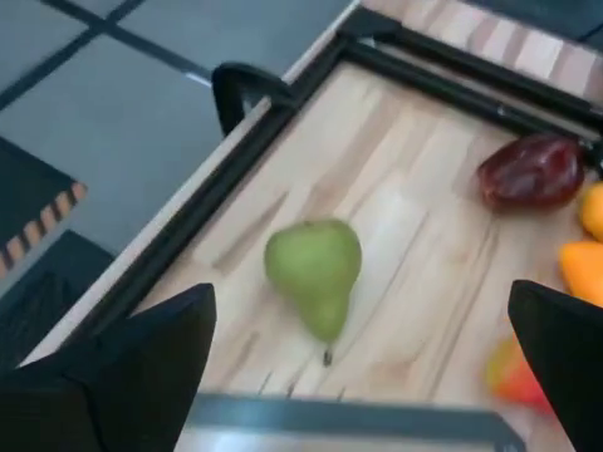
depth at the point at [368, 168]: 413 mm
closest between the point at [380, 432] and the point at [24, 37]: The point at [380, 432]
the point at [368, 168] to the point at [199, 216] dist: 173 mm
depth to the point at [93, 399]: 62 mm
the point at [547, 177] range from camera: 334 mm
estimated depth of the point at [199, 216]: 374 mm
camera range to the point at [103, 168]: 1420 mm
